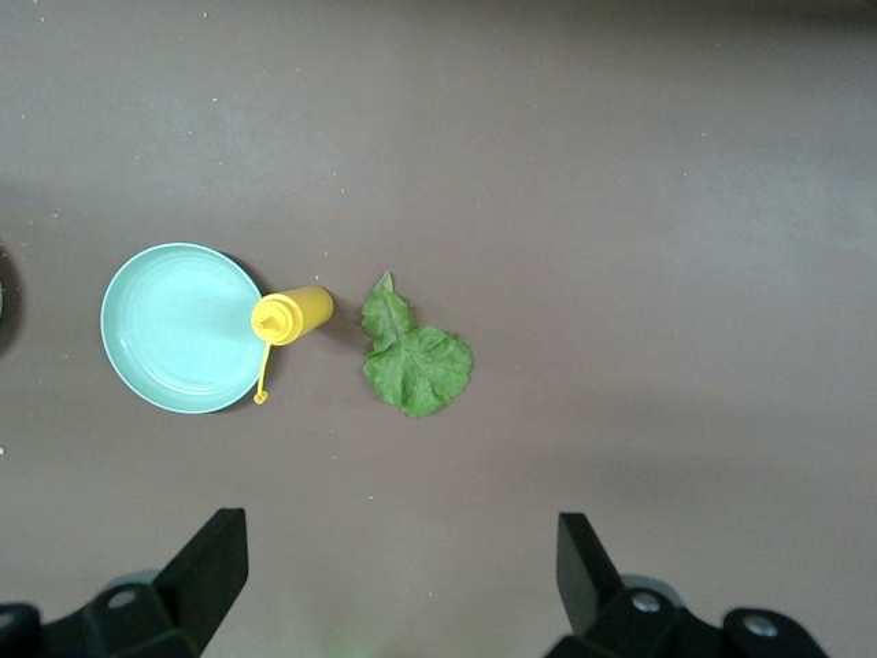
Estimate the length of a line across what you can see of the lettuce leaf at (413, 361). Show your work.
Physical size ≈ 14.5 cm
Edges: (362, 314), (452, 398)
Apparent size = √((452 - 362)² + (398 - 314)²) = 123 px
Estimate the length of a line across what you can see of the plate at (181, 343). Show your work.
Physical size ≈ 19.8 cm
Edges: (174, 243), (188, 412)
Apparent size = √((188 - 174)² + (412 - 243)²) = 170 px
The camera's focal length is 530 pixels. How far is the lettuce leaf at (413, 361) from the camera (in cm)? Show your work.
Depth = focal length · physical size / apparent size = 530 · 14.5 / 123 = 62.5 cm
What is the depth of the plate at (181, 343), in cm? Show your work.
Depth = focal length · physical size / apparent size = 530 · 19.8 / 170 = 61.7 cm
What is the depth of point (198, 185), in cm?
60.7
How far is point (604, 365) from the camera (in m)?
0.623
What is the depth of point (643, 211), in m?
0.596
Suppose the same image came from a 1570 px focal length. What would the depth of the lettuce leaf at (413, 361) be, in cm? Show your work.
Depth = focal length · physical size / apparent size = 1570 · 14.5 / 123 = 185.1 cm
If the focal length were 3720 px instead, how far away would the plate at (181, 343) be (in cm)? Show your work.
Depth = focal length · physical size / apparent size = 3720 · 19.8 / 170 = 433.3 cm
